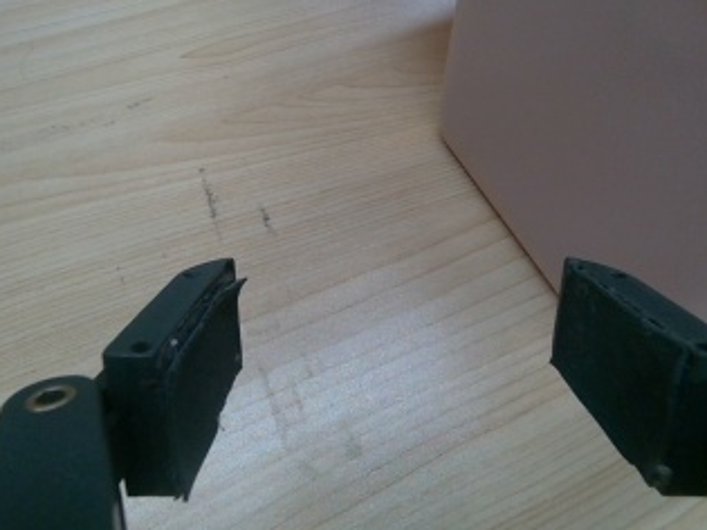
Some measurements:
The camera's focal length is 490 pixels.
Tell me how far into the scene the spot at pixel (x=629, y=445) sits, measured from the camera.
Approximately 7.9 centimetres.
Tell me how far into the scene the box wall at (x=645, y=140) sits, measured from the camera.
Approximately 13.7 centimetres.
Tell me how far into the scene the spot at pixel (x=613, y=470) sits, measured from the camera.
Approximately 16.5 centimetres.
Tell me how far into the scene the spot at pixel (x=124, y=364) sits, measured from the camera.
Approximately 6.7 centimetres.
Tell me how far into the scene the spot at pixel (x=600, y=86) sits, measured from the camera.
Approximately 14.2 centimetres.
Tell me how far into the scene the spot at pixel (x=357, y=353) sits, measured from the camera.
Approximately 18.4 centimetres.
